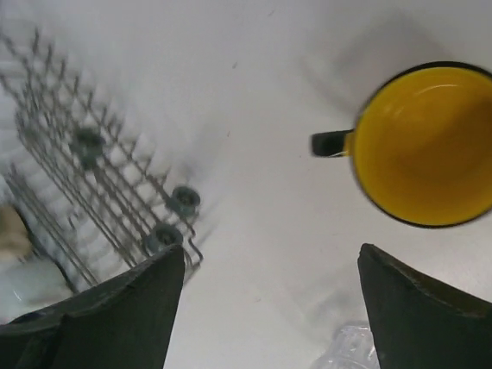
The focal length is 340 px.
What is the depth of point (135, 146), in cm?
40.5
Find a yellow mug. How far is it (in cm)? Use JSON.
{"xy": [435, 146], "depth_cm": 25.3}
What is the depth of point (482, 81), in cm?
16.2
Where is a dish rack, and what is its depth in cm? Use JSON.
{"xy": [99, 204], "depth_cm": 47.0}
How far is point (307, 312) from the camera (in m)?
0.356
